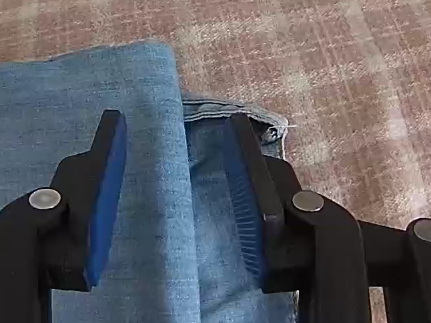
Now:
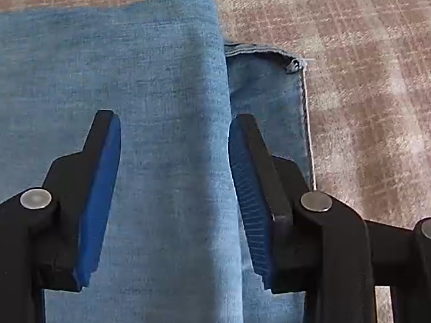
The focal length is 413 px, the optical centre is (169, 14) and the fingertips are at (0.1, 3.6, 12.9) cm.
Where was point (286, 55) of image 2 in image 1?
[261, 118]
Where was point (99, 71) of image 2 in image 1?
[34, 146]
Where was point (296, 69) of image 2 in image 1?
[273, 138]
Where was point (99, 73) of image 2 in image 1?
[33, 148]
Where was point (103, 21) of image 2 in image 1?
[34, 85]
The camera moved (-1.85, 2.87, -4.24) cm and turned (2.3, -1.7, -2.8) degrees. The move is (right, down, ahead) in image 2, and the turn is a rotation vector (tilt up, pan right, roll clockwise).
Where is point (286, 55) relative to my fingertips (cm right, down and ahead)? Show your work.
Same point in image 1: (261, 118)
Lens distortion: small
With the camera's turn undone = (261, 118) rotated by (-2.3, 1.7, 2.8) degrees = (269, 141)
Parallax in y = 141 − 55 = 86 px
Pixels from centre = 141 − 14 = 127 px
Depth = (focal length × move down − pixels from centre × move ahead) ÷ parallax = (413 × 2.87 − 127 × (-4.24)) ÷ 86 = (1185.31 − (-538.48)) ÷ 86 = 1723.79 ÷ 86 = 20.0 cm
Right of the camera ≈ 5.9 cm
Down from the camera ≈ 2.1 cm
Offset = (right, down, depth) − fingertips = (5.9, 2.1, 20.0) − (0.1, 3.6, 12.9) = (5.8, -1.5, 7.1) cm
Between the fingers? no
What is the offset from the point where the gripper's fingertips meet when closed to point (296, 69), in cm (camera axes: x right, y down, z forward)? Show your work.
Same point in image 1: (273, 138)
Lens distortion: noticeable, but triangulation still works here
With the camera's turn undone = (273, 138) rotated by (-2.3, 1.7, 2.8) degrees = (281, 163)
Parallax in y = 163 − 69 = 94 px
Pixels from centre = 163 − 14 = 149 px
Depth = (focal length × move down − pixels from centre × move ahead) ÷ parallax = (413 × 2.87 − 149 × (-4.24)) ÷ 94 = (1185.31 − (-631.76)) ÷ 94 = 1817.07 ÷ 94 = 19.3 cm
Right of the camera ≈ 6.2 cm
Down from the camera ≈ 2.7 cm
Offset = (right, down, depth) − fingertips = (6.2, 2.7, 19.3) − (0.1, 3.6, 12.9) = (6.1, -0.9, 6.4) cm
Between the fingers? no
